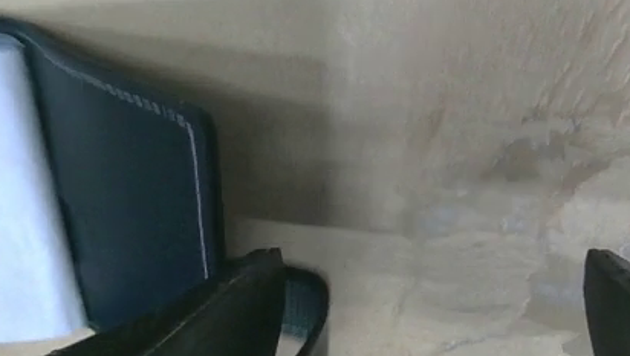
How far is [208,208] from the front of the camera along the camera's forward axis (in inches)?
7.20

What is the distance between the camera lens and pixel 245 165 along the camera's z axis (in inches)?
7.35

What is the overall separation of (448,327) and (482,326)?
10mm

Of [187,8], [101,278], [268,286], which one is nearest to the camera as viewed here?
[268,286]

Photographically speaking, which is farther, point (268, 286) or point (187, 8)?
point (187, 8)

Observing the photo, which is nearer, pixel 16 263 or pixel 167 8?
pixel 167 8

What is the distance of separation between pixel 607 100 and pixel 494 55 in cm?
2.9

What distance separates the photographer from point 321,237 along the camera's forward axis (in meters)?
0.192

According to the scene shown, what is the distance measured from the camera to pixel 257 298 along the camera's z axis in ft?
0.436

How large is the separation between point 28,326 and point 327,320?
9.1 centimetres

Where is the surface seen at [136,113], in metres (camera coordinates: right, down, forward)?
(-0.043, -0.016, 0.175)

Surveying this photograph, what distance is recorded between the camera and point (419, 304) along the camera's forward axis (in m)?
0.194

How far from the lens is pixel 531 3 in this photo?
0.141 meters

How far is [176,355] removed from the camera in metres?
0.095

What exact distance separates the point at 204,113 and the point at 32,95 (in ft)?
0.150

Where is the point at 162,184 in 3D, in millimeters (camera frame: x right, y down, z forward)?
(-38, 1, 183)

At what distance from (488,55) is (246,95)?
6.3 cm

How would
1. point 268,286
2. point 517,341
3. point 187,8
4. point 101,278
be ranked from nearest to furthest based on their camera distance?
point 268,286 → point 187,8 → point 517,341 → point 101,278

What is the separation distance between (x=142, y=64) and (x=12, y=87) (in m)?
0.033

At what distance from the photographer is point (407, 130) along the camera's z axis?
16.6cm

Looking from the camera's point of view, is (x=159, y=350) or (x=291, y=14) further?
(x=291, y=14)

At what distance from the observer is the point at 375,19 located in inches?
6.07

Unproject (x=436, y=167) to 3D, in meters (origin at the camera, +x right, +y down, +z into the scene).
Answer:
(0.032, -0.003, 0.169)
